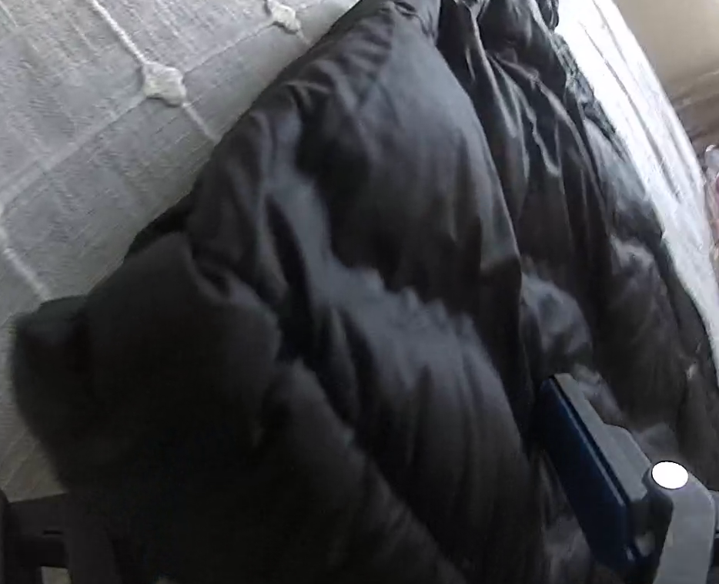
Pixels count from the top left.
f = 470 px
Q: the depth at the point at (x=153, y=376) (cm)? Answer in JSON.
A: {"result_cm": 6.4}
Q: the depth at the point at (x=82, y=288) (cm)? Answer in JSON.
A: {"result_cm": 10.5}
Q: the depth at the point at (x=382, y=233) (cm)? Answer in JSON.
A: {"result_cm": 9.4}
Q: the depth at the point at (x=464, y=396) (cm)? Answer in JSON.
A: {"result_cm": 9.0}
